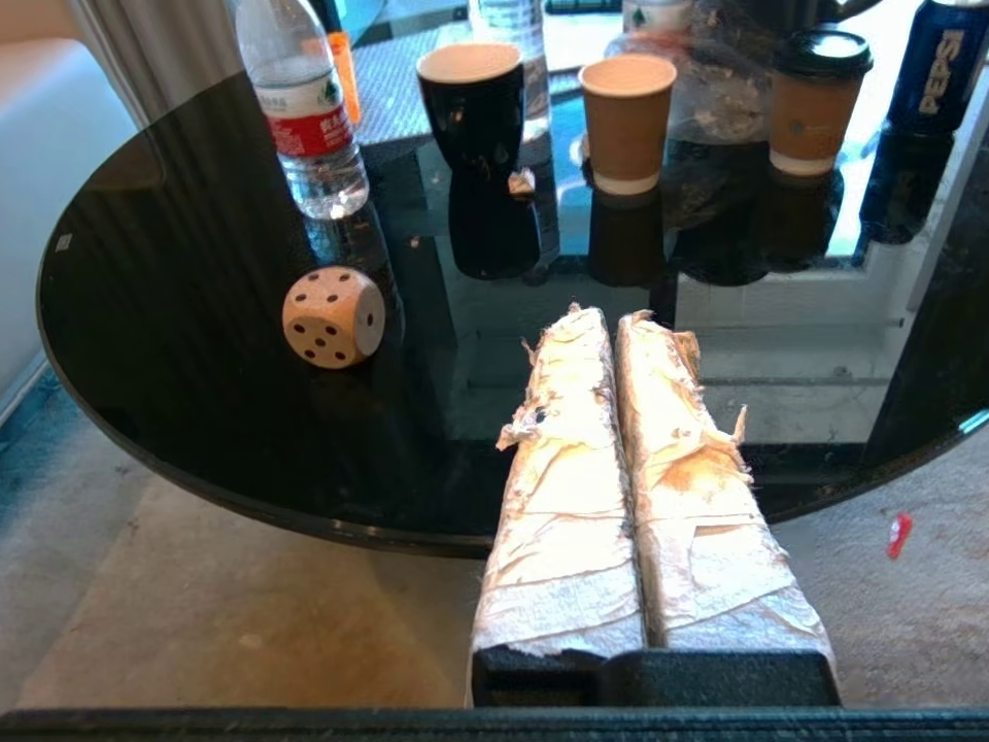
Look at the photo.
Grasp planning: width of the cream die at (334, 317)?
~66 mm
